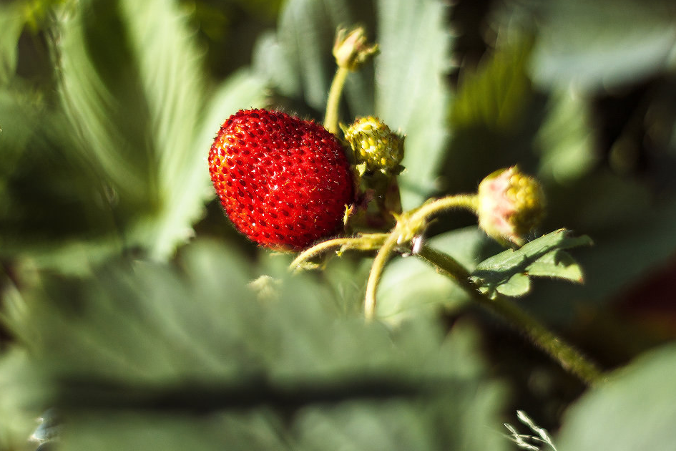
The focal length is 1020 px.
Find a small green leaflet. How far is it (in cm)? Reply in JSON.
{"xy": [531, 264], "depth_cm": 10.4}
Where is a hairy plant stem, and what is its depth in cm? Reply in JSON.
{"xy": [456, 275], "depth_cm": 10.7}
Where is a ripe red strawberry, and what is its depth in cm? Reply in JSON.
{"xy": [280, 178], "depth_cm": 11.4}
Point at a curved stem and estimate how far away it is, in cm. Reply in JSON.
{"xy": [516, 318], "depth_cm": 11.3}
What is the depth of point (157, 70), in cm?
14.8
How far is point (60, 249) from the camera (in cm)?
14.6
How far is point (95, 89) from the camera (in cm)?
14.7
